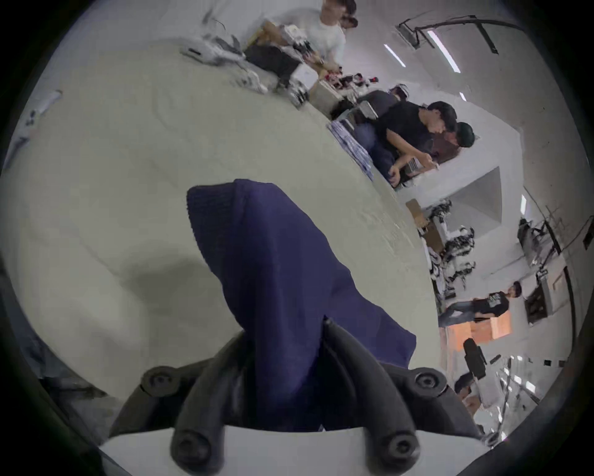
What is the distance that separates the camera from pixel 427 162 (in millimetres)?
950

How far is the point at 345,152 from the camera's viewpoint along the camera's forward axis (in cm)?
74.4

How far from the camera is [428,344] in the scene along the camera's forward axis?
0.583 meters

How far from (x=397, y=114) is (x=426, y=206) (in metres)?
2.388

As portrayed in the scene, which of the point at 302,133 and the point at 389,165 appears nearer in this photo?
the point at 302,133

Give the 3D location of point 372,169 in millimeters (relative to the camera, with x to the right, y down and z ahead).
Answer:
(468, -431, 978)

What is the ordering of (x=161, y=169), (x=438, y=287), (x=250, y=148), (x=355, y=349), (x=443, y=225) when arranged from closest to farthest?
(x=355, y=349) < (x=161, y=169) < (x=250, y=148) < (x=443, y=225) < (x=438, y=287)

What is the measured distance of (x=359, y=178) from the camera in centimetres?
70.4

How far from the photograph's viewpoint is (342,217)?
0.452 m

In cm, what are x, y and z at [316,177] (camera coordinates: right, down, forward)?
(5.1, -16.3, 45.2)

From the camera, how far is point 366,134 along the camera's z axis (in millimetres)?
1072

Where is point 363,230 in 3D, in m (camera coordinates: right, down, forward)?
(0.201, -0.026, 0.508)

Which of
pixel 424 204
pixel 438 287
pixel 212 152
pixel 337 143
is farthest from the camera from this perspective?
pixel 438 287

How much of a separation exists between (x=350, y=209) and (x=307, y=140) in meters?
0.275

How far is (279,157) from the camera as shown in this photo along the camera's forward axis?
0.382 meters

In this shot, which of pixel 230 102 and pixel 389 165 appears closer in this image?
pixel 230 102

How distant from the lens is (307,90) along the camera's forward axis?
59.9 cm

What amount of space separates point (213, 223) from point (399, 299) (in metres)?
0.615

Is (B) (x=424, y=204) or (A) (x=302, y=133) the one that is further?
(B) (x=424, y=204)

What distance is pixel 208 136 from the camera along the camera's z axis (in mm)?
269

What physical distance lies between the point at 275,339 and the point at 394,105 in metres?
1.555

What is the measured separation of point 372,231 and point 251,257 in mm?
546

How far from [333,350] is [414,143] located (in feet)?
5.064
